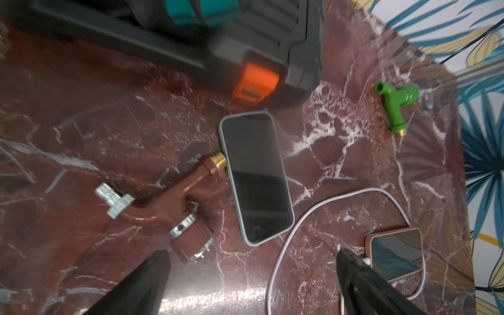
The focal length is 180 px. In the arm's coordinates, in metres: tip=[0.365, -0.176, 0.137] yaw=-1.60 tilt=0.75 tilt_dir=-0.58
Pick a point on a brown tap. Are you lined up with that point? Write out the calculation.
Brown tap: at (165, 211)
Where the gripper would land if lowered straight down: (205, 219)
Gap right in the image ≈ -0.042 m
Gap up in the image ≈ 0.013 m
Image right, in the arm's axes = (cos(yaw), sin(yaw)) = (cos(-1.60), sin(-1.60)) = (-0.029, -1.000)
Image up, in the arm's axes = (-sin(yaw), cos(yaw)) = (1.000, -0.029)
Move = gap right × image right + gap up × image up = -0.042 × (-0.029, -1.000) + 0.013 × (1.000, -0.029) = (0.014, 0.042) m
New position = tip + move = (0.365, -0.176) + (0.014, 0.042) = (0.379, -0.134) m
Length of the move = √(0.014² + 0.042²) = 0.044 m
Lined up (within 0.02 m)? 0.044 ≥ 0.02, so no
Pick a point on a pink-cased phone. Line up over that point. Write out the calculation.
Pink-cased phone: at (373, 235)
Where the gripper would land if lowered straight down: (205, 219)
Gap right in the image ≈ 0.286 m
Gap up in the image ≈ -0.045 m
Image right, in the arm's axes = (cos(yaw), sin(yaw)) = (cos(-1.60), sin(-1.60)) = (-0.029, -1.000)
Image up, in the arm's axes = (-sin(yaw), cos(yaw)) = (1.000, -0.029)
Move = gap right × image right + gap up × image up = 0.286 × (-0.029, -1.000) + (-0.045) × (1.000, -0.029) = (-0.053, -0.285) m
New position = tip + move = (0.365, -0.176) + (-0.053, -0.285) = (0.312, -0.461) m
Length of the move = √((-0.053)² + (-0.285)²) = 0.290 m
Already lined up (within 0.02 m)? 0.290 ≥ 0.02, so no
